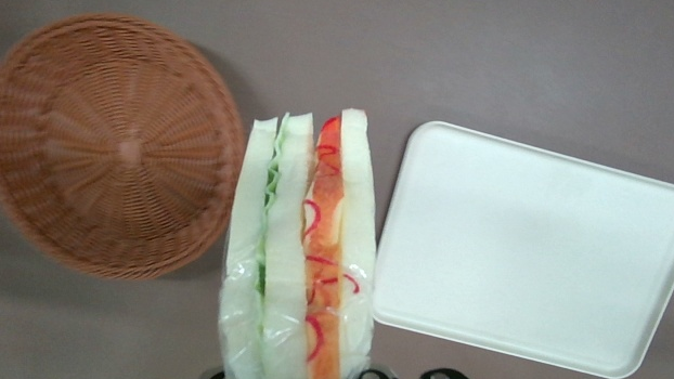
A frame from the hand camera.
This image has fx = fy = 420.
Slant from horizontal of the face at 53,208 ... 58°
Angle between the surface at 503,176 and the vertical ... 90°
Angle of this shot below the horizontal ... 81°
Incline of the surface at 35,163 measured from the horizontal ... 46°
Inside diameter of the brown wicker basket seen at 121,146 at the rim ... 27 cm
